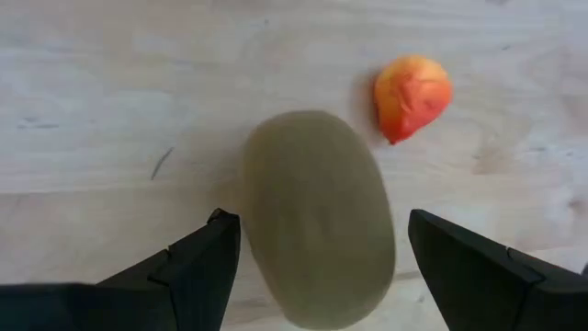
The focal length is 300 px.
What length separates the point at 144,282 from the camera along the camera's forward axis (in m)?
0.059

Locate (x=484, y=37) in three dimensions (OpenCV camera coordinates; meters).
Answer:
(0.101, -0.070, 0.158)

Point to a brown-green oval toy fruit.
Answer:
(316, 216)

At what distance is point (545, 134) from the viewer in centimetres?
17.5

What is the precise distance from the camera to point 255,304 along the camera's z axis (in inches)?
4.73

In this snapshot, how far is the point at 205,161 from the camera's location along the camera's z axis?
11.3 cm

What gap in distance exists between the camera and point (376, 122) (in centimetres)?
13.7

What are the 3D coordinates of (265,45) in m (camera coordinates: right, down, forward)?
(-0.012, -0.049, 0.119)

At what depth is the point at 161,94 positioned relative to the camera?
0.107 meters

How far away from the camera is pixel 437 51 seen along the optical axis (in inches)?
5.81

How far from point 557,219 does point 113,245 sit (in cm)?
23.7

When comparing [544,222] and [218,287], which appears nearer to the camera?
[218,287]

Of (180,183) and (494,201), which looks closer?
(180,183)

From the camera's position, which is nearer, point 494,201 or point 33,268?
point 33,268

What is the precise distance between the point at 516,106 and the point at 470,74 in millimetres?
38

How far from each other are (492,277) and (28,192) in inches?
5.31

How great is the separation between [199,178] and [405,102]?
0.085 metres

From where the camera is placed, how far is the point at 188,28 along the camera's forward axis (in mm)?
110
